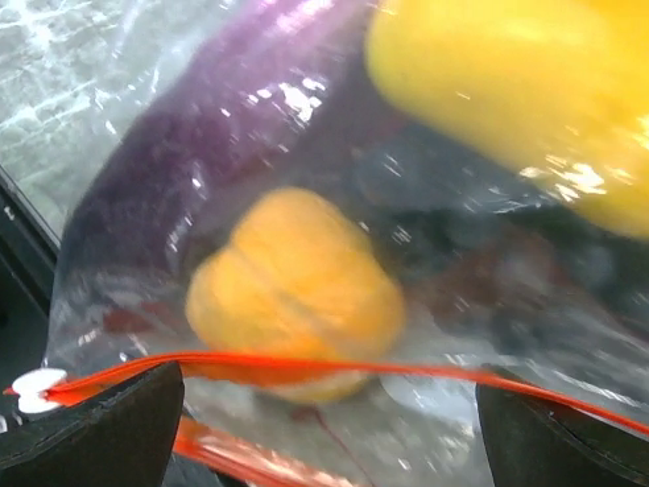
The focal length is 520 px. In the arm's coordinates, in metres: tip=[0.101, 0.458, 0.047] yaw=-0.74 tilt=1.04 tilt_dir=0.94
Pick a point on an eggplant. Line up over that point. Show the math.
Eggplant: pixel (216, 144)
Spot straight below the gripper: (346, 380)
Offset right in the image ≈ -0.048 m
Offset up in the image ≈ 0.086 m
Image right, in the arm's axes = (cos(yaw), sin(yaw)) = (cos(-0.74), sin(-0.74)) = (0.738, -0.674)
Image up, in the arm's axes = (-sin(yaw), cos(yaw)) = (0.674, 0.738)
Move = offset right × image right + offset up × image up = -0.048 × (0.738, -0.674) + 0.086 × (0.674, 0.738) = (0.023, 0.096) m
Target = tip + move = (0.101, 0.458) + (0.023, 0.096) = (0.124, 0.554) m
Length of the move = √(0.023² + 0.096²) = 0.099 m
Lined up to begin with (within 0.02 m)? 0.099 ≥ 0.02, so no
